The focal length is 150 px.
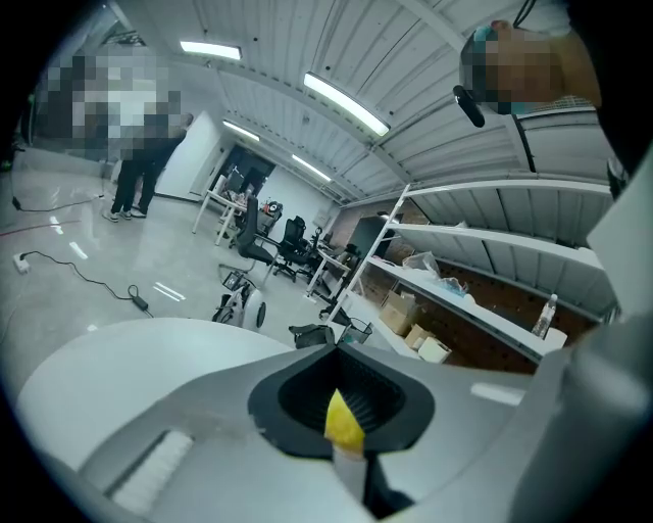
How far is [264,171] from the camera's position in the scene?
4238 mm

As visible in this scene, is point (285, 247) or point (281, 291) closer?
point (281, 291)

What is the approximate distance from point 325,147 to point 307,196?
172.0cm

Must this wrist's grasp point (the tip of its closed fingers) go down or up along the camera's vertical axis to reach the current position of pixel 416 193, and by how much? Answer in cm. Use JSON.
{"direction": "up", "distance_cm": 76.9}

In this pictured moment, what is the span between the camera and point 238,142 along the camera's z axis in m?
3.716

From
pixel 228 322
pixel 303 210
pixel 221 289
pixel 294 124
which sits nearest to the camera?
pixel 228 322

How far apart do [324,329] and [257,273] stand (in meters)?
1.297

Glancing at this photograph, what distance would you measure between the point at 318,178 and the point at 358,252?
3.082 m

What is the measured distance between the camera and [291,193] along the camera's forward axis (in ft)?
14.349

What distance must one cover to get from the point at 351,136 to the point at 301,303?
2.628 m

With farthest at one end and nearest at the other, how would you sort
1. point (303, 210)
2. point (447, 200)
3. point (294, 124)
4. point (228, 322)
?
point (303, 210)
point (294, 124)
point (447, 200)
point (228, 322)

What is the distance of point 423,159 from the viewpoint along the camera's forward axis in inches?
73.95

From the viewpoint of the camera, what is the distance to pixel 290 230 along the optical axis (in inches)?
106.46

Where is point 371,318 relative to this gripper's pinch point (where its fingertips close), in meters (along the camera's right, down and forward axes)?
(0.313, 0.350, 1.030)

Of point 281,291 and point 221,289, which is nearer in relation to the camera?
point 221,289

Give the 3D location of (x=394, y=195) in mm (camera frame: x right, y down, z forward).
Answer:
(1259, -1392, 2755)

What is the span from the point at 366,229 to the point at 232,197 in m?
2.324

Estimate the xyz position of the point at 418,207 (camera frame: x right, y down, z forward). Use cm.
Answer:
(100.4, -66.4, 155.2)

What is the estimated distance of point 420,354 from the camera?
74.9 cm

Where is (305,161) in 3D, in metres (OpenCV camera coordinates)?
(-0.618, -2.601, 3.387)

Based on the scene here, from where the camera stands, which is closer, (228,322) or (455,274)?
(228,322)

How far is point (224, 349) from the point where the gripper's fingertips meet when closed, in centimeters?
22.1

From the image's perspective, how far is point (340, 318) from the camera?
2071mm

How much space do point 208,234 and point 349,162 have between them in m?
3.283

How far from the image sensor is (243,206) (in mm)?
2587

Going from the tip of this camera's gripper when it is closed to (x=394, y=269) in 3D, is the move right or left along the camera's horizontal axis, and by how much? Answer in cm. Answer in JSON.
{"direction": "right", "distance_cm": 49.7}

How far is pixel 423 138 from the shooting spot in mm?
1523
